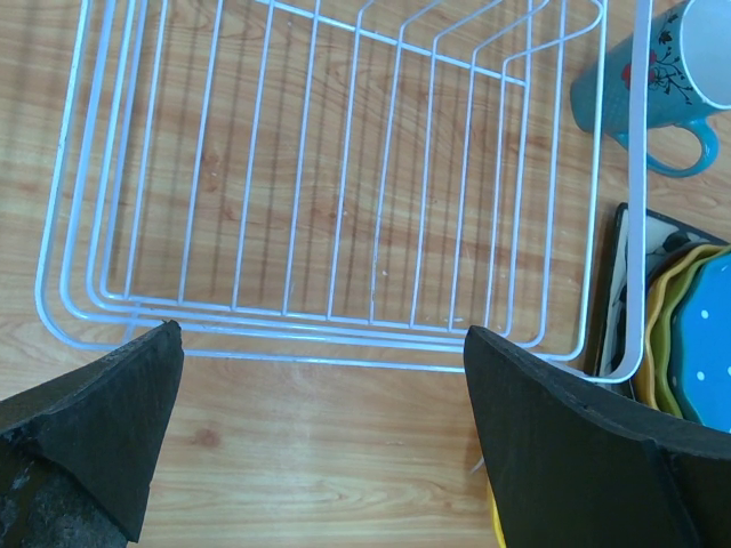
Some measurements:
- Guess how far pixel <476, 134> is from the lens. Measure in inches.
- Approximately 15.5 in
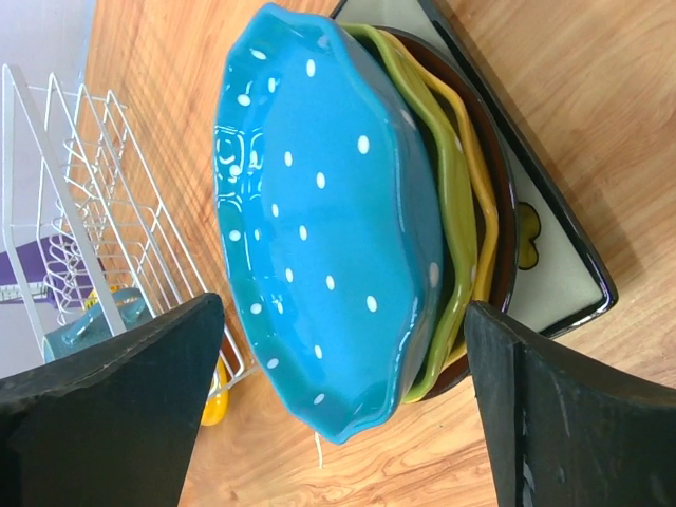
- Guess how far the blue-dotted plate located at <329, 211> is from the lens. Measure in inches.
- Approximately 8.0 in
